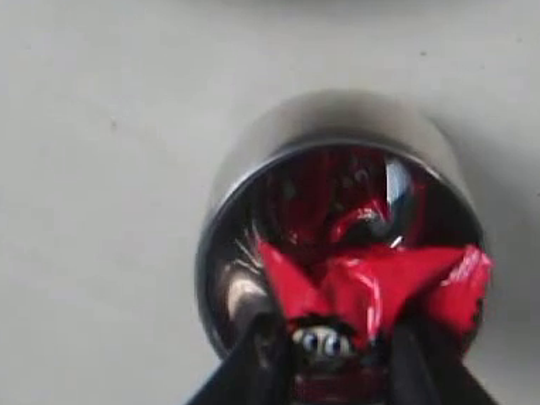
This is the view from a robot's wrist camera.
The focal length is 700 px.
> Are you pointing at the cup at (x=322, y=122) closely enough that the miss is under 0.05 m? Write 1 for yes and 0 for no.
1
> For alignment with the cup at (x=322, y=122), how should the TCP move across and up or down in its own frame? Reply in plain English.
It's 0.004 m to the left and 0.029 m up in the gripper's frame.
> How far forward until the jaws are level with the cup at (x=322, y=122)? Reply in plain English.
I'd say 0.051 m.
